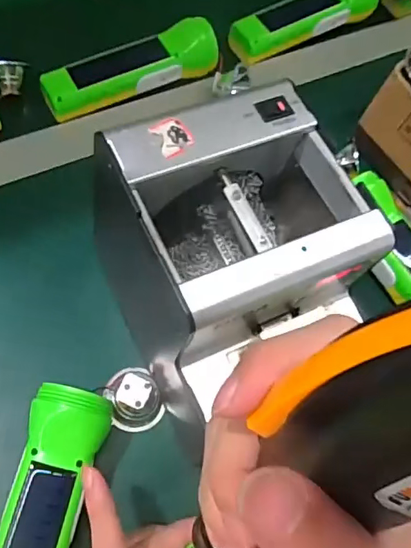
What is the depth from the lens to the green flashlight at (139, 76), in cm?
46.6
